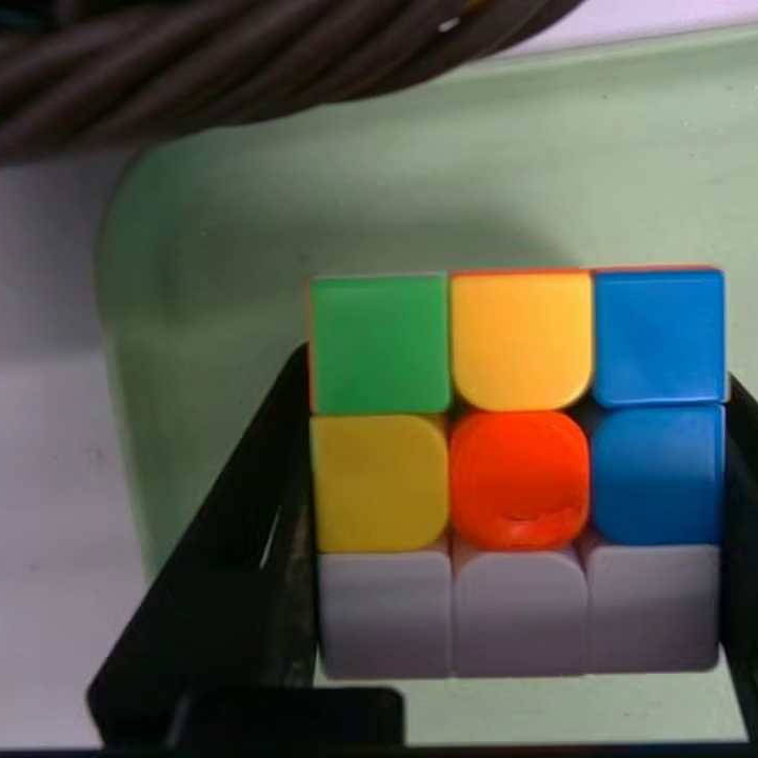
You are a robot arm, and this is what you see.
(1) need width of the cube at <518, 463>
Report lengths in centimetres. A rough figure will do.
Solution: 2
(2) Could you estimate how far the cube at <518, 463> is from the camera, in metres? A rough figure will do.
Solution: 0.09
